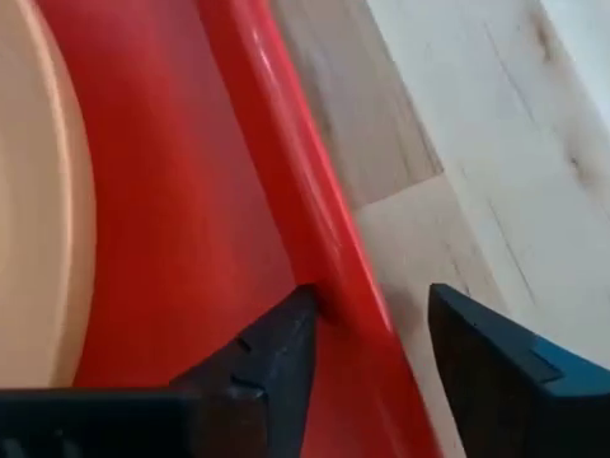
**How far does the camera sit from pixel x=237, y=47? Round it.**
11 cm

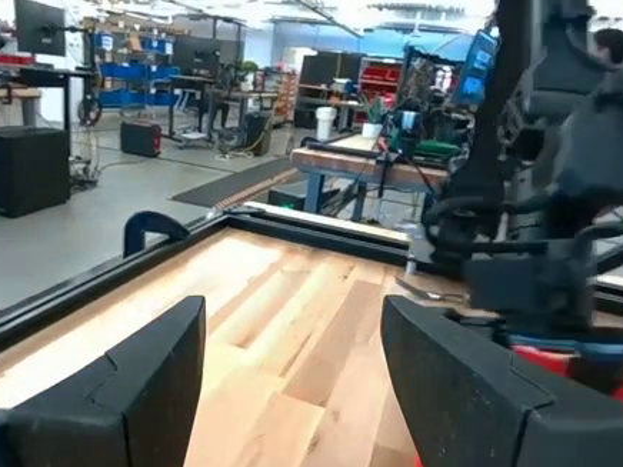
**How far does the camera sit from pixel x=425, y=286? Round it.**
66 cm

